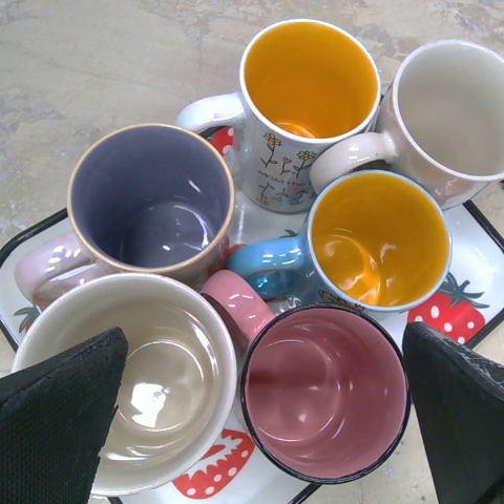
- What 3D move in camera directions (left/right, up/down, forward/back) takes the pink cup located at <326, 403> to the position of the strawberry tray located at <233, 477>?
- Left 2.5 in, down 1.9 in, back 0.2 in.
- Quick question: if the gripper goes left, does it move away from the purple-lined cup located at <149, 186>? Reply YES or NO.
- NO.
- can you tell me if the pink cup located at <326, 403> is down or up from the purple-lined cup located at <149, 186> in the picture?
- Down.
